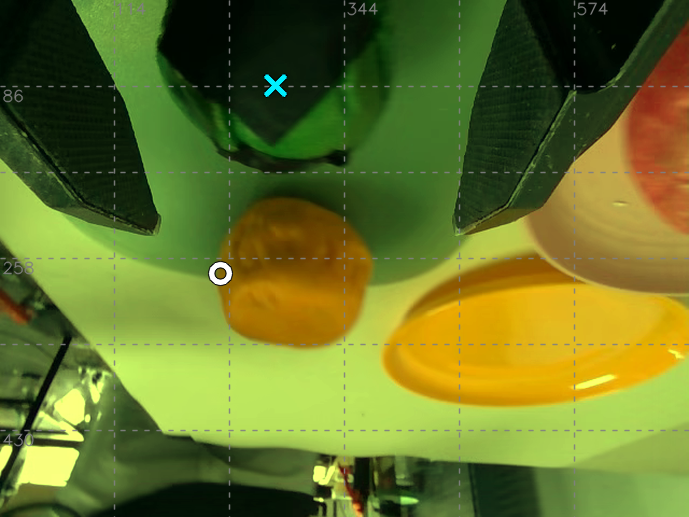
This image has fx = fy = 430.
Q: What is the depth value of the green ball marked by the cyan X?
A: approx. 9.5 centimetres
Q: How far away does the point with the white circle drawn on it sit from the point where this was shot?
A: approx. 19.0 centimetres
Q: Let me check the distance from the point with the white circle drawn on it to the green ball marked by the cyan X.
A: approx. 11.3 centimetres
